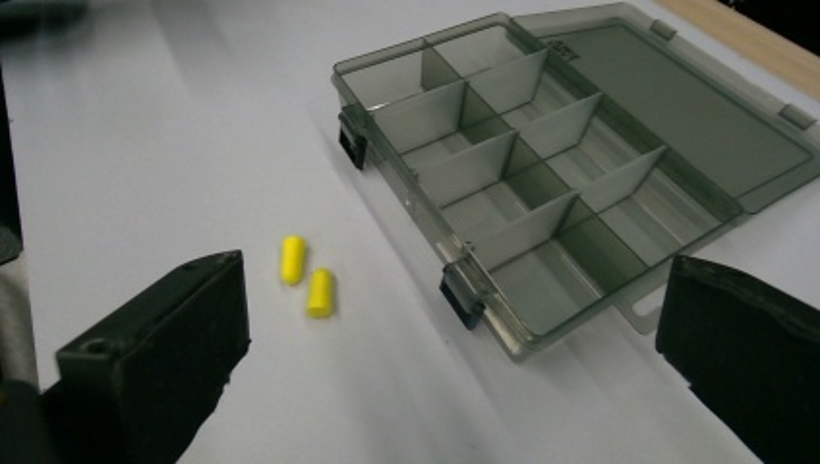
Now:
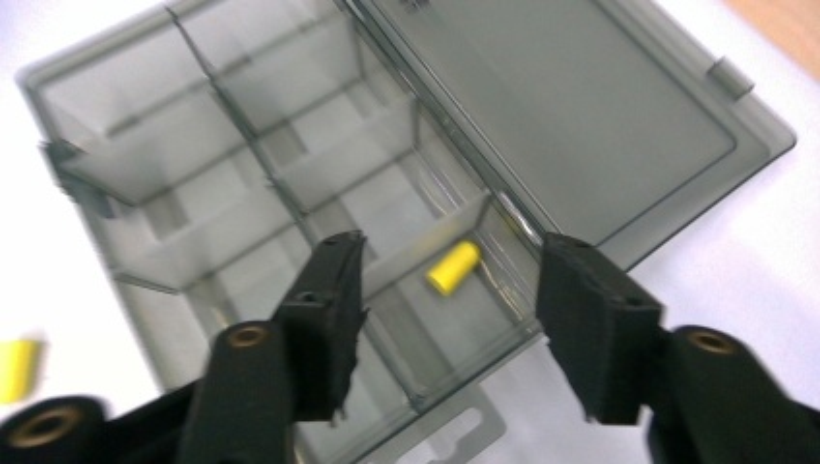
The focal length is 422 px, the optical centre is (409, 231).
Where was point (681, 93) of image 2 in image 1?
[762, 124]
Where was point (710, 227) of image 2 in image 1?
[805, 207]
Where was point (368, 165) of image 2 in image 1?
[552, 147]
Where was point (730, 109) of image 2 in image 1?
[800, 135]
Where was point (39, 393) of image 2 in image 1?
[309, 280]
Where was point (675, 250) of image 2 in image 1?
[782, 220]
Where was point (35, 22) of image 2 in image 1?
[292, 58]
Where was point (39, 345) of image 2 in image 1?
[306, 249]
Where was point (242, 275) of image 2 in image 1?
[461, 213]
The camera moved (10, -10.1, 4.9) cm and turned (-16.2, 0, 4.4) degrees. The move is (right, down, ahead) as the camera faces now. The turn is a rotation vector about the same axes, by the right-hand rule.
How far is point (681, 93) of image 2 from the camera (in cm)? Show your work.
Match in image 1: (762, 124)
Lens distortion: small
Corrected for the turn = (762, 124) rotated by (16.2, 0, -4.4) degrees = (794, -49)
Disparity in y = -49 - 93 = -142 px
Pixels from centre = -49 - 231 = -280 px
Depth = (focal length * move down - pixels from centre * move ahead) / disparity = (422 * (-10.1) - (-280) * 4.9) / (-142) = (-4262.2 - (-1372)) / (-142) = -2890.2 / (-142) = 20.4 cm
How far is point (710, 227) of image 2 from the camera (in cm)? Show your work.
Match in image 1: (805, 207)
Lens distortion: small
Corrected for the turn = (805, 207) rotated by (16.2, 0, -4.4) degrees = (825, 48)
Disparity in y = 48 - 227 = -179 px
Pixels from centre = 48 - 231 = -183 px
Depth = (focal length * move down - pixels from centre * move ahead) / disparity = (422 * (-10.1) - (-183) * 4.9) / (-179) = (-4262.2 - (-896.7)) / (-179) = -3365.5 / (-179) = 18.8 cm
